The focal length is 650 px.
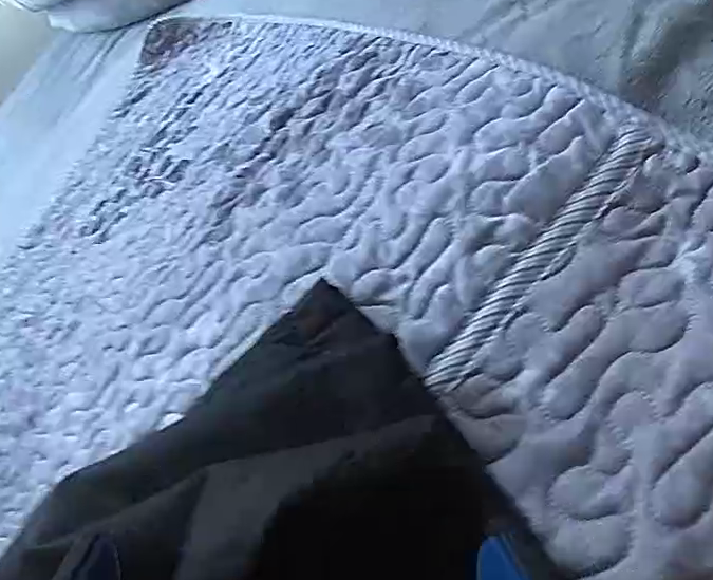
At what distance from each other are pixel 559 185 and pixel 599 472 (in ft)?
0.459

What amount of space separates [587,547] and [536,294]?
111mm

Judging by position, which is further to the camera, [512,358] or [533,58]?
[533,58]

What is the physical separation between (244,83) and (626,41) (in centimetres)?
35.3

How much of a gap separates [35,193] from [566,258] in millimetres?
776

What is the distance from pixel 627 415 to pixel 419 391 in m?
0.088

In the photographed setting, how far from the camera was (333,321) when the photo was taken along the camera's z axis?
31.4 cm

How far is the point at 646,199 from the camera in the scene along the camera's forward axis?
269mm

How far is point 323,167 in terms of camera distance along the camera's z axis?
1.336 feet

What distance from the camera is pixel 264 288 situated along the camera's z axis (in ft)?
1.211

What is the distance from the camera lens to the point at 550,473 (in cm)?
22.5

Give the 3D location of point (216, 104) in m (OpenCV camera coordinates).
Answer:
(-0.128, -0.177, 0.585)

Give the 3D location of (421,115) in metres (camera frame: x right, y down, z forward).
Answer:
(0.039, -0.104, 0.375)

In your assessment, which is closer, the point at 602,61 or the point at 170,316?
the point at 602,61

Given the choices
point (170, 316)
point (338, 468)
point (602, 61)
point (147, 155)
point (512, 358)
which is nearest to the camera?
point (338, 468)

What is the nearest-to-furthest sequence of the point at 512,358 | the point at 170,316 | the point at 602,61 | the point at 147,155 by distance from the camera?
the point at 512,358, the point at 602,61, the point at 170,316, the point at 147,155

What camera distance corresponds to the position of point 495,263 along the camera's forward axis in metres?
0.290

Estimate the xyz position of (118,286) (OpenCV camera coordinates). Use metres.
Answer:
(-0.186, -0.006, 0.489)

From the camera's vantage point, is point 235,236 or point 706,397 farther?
point 235,236

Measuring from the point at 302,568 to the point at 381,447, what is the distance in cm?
4.4

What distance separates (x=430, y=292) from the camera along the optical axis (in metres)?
0.302

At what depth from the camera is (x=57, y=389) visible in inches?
18.10

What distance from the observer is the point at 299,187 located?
409mm
